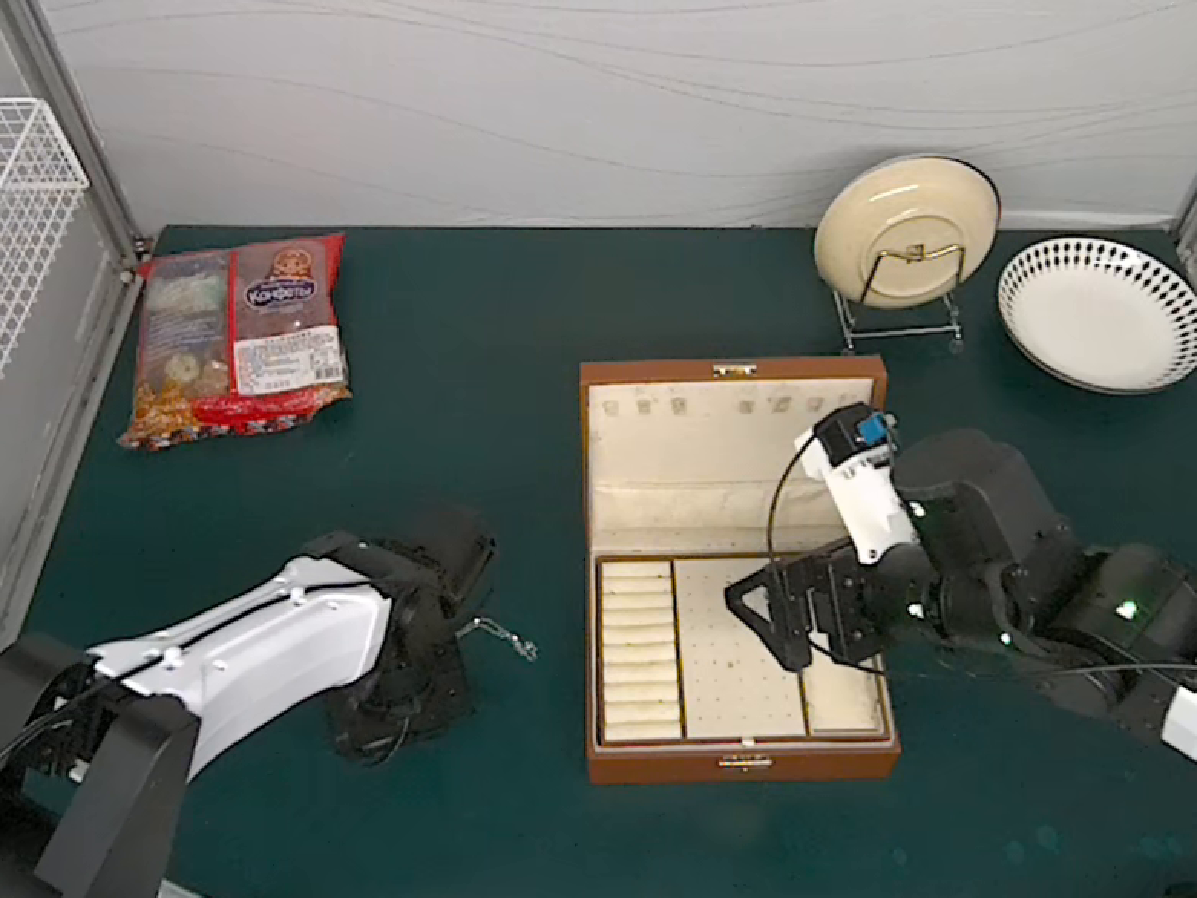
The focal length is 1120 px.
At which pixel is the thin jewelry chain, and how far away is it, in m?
(531, 652), 0.931 m
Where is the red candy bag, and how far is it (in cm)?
(238, 337), 108.3 cm
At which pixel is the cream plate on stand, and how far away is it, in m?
(901, 232), 1.030 m
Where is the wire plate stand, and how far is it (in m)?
(949, 331), 1.123 m
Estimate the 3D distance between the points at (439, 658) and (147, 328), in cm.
49.4
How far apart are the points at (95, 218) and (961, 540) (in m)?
0.993
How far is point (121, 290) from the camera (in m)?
1.251
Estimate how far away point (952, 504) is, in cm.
57.5
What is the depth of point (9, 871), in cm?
44.1
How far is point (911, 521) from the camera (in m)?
0.602
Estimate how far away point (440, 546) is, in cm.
74.3
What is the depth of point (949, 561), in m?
0.594
